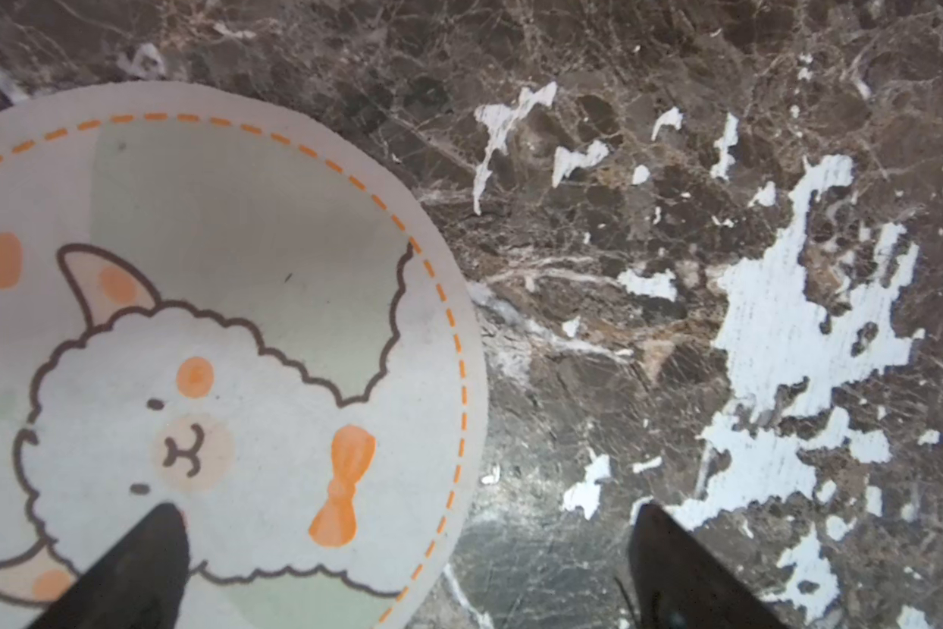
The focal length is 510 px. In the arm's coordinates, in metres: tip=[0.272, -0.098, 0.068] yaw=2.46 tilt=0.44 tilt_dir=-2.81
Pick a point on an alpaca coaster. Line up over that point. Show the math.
Alpaca coaster: at (136, 385)
Where the gripper would land: (363, 404)
Gap right in the picture ≈ -0.060 m
Gap up in the picture ≈ 0.011 m
Picture right, in the arm's axes = (cos(yaw), sin(yaw)) = (cos(2.46), sin(2.46)) = (-0.777, 0.630)
Picture up, in the arm's axes = (-sin(yaw), cos(yaw)) = (-0.630, -0.777)
Move = gap right × picture right + gap up × picture up = -0.060 × (-0.777, 0.630) + 0.011 × (-0.630, -0.777) = (0.040, -0.046) m
New position = tip + move = (0.272, -0.098) + (0.040, -0.046) = (0.312, -0.144) m
Distance to move = √(0.040² + (-0.046)²) = 0.061 m
Lined up before moving (within 0.02 m)? 0.061 ≥ 0.02, so no
